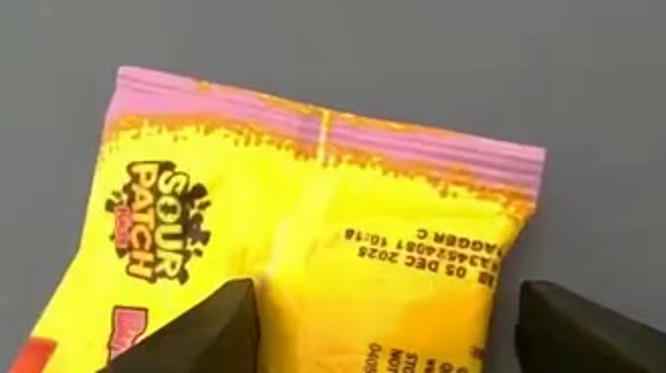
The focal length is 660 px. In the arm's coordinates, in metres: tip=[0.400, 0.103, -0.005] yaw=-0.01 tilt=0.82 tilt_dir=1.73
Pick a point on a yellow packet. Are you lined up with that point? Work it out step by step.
Yellow packet: at (358, 210)
Where the gripper would land if lowered straight down: (390, 323)
Error right in the image ≈ -0.003 m
Error up in the image ≈ 0.016 m
Image right, in the arm's axes = (cos(yaw), sin(yaw)) = (cos(-0.01), sin(-0.01)) = (1.000, -0.010)
Image up, in the arm's axes = (-sin(yaw), cos(yaw)) = (0.010, 1.000)
Move = error right × image right + error up × image up = -0.003 × (1.000, -0.010) + 0.016 × (0.010, 1.000) = (-0.003, 0.016) m
Target = tip + move = (0.400, 0.103) + (-0.003, 0.016) = (0.397, 0.119) m
Distance to move = √((-0.003)² + 0.016²) = 0.016 m
Lined up (within 0.02 m)? 0.016 < 0.02, so yes
